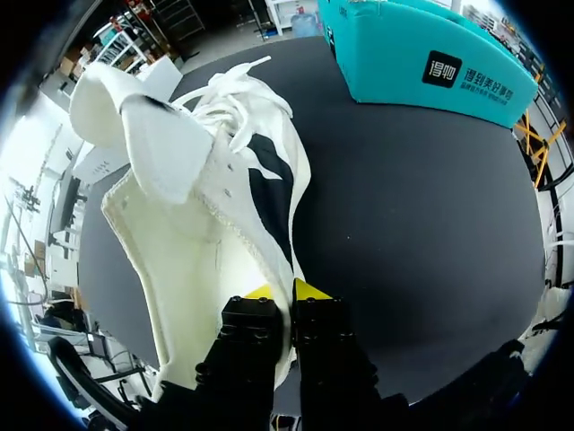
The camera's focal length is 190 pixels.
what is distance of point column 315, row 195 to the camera Approximately 0.200 metres.
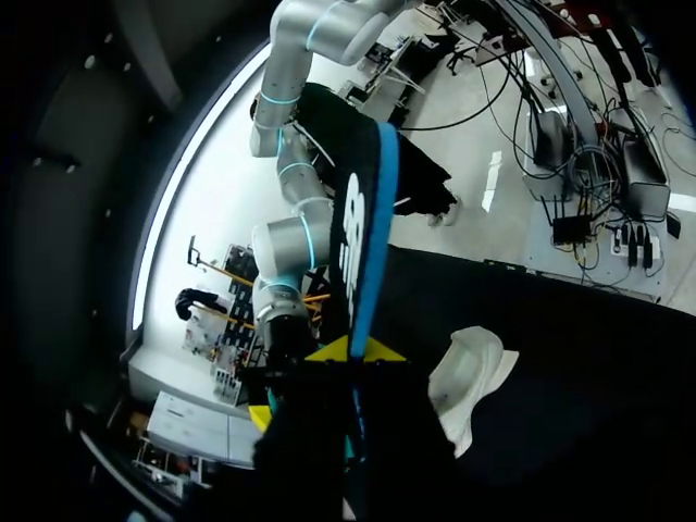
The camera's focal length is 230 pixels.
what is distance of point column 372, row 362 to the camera Approximately 0.085 metres.
